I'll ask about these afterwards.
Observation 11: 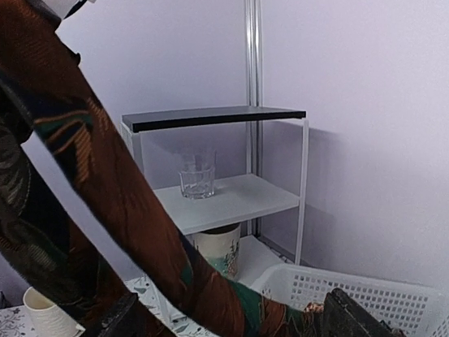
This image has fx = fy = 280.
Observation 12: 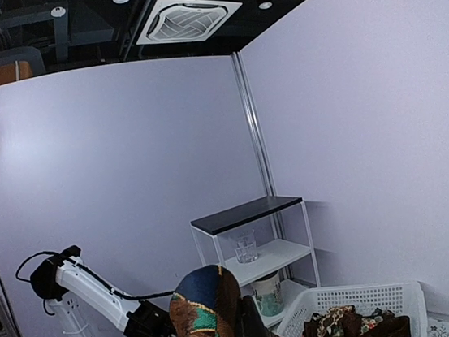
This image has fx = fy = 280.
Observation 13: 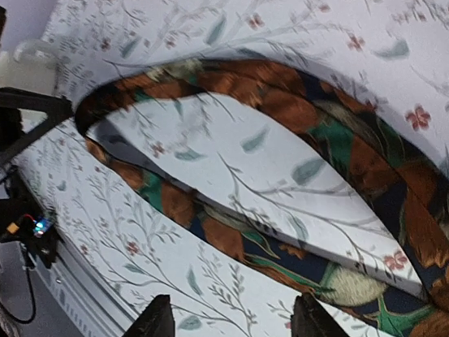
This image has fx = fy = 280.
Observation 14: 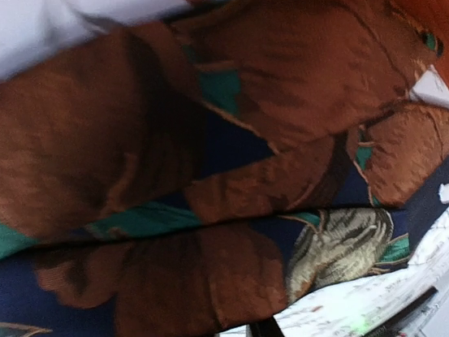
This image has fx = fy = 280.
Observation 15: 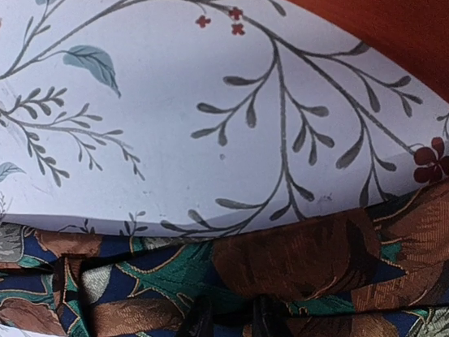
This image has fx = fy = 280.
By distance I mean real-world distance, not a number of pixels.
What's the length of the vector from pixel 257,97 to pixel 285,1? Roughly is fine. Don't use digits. three centimetres
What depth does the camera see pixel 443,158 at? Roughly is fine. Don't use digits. eight centimetres
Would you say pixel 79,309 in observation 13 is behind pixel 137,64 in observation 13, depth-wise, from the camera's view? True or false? true
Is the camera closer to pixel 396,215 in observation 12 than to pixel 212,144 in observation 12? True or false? true
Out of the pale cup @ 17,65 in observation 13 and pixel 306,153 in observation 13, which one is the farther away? the pale cup @ 17,65 in observation 13
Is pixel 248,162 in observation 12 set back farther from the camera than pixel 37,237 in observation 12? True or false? true
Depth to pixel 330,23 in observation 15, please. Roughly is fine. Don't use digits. seven centimetres
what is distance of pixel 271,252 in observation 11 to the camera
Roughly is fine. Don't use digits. sixty-four centimetres
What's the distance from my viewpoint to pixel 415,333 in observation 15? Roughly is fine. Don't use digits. eight centimetres
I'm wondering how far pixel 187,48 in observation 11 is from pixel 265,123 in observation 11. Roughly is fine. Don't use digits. twenty-seven centimetres
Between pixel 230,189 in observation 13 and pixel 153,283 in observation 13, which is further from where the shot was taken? pixel 153,283 in observation 13
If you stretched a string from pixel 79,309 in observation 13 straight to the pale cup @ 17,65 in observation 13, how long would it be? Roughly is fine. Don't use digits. thirty-four centimetres
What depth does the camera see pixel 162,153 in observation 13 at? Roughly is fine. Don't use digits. twenty-four centimetres
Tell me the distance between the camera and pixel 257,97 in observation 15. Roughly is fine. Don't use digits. eight centimetres
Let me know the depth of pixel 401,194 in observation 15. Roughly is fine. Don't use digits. eight centimetres
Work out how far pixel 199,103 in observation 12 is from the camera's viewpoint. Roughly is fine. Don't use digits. ninety-five centimetres
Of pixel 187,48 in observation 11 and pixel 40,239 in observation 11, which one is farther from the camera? pixel 187,48 in observation 11
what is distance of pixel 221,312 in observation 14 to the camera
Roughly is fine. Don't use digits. eight centimetres
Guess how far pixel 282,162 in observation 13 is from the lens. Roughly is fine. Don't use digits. nineteen centimetres
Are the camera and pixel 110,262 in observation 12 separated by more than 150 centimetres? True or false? false
